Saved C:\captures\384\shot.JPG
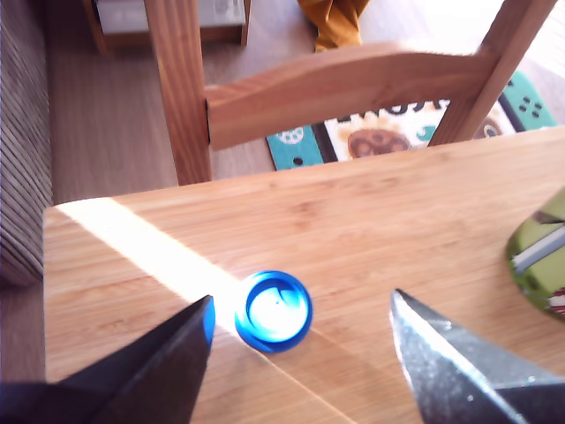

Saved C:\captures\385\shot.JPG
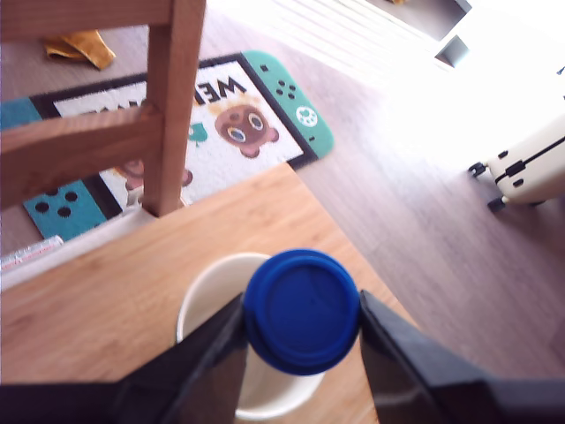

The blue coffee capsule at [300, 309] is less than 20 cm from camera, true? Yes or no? Yes.
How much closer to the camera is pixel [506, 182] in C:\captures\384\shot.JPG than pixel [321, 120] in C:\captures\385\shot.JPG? 134.0 cm.
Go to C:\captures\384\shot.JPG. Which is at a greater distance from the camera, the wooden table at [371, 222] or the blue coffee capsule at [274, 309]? The wooden table.
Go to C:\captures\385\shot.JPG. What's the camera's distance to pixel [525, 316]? 160.6 cm.
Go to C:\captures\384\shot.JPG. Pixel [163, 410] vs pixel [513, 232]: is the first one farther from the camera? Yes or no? No.
